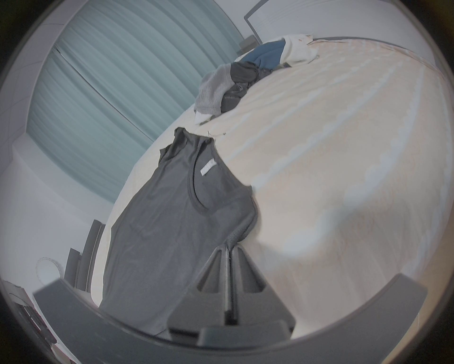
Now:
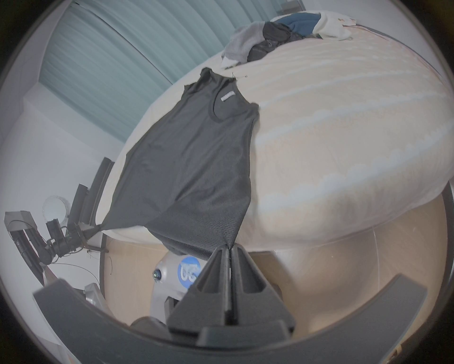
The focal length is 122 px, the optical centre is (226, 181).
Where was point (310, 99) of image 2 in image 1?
[327, 166]
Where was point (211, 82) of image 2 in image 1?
[186, 144]
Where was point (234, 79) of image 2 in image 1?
[211, 139]
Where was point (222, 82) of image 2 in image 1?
[199, 144]
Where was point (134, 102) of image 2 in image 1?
[119, 162]
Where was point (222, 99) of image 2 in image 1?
[202, 173]
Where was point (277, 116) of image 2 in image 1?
[287, 207]
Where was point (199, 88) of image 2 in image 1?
[175, 151]
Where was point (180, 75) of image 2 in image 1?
[159, 132]
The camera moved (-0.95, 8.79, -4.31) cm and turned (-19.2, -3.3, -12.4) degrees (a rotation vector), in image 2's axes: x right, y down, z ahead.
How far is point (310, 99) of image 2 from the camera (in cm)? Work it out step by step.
In image 1: (327, 166)
Lens distortion: too large to triangulate
Depth ≈ 12.7 cm
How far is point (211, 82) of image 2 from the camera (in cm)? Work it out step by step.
In image 1: (186, 144)
Lens distortion: too large to triangulate
Depth ≈ 33.8 cm
